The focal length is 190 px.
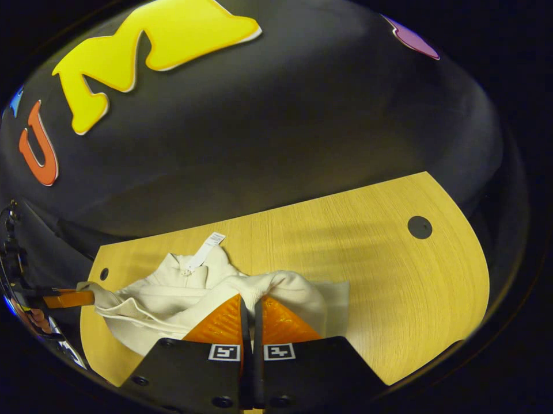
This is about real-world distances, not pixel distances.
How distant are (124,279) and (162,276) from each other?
0.18 metres

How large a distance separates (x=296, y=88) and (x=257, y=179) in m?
0.18

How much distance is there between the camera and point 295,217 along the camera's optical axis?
1.215 feet

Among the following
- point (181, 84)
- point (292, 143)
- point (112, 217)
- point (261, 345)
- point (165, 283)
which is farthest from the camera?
point (112, 217)

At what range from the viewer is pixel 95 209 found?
1.037 ft

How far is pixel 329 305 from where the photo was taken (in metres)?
0.22

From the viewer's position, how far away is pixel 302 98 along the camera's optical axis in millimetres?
199

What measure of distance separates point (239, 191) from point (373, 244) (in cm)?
26.5

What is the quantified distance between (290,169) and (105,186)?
0.39 m

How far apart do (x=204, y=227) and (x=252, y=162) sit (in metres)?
0.23

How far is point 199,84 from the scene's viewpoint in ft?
0.54

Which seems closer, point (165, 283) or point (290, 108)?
point (290, 108)

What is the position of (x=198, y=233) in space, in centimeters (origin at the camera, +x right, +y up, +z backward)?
(-18.1, -7.1, -39.8)

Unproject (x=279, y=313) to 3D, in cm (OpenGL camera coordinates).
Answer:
(0.5, -7.8, -10.2)

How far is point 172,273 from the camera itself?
31.0 cm

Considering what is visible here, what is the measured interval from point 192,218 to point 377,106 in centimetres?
43.9

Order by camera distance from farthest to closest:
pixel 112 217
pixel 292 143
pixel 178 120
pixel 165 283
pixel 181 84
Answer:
pixel 112 217
pixel 165 283
pixel 292 143
pixel 178 120
pixel 181 84

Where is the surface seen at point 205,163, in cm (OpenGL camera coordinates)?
(-10.9, 8.0, -26.7)

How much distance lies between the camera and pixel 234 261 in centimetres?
32.3

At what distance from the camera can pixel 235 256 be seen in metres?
0.33

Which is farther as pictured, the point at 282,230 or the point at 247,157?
the point at 282,230

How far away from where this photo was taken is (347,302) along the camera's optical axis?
223 millimetres

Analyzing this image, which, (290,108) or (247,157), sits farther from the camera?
(247,157)
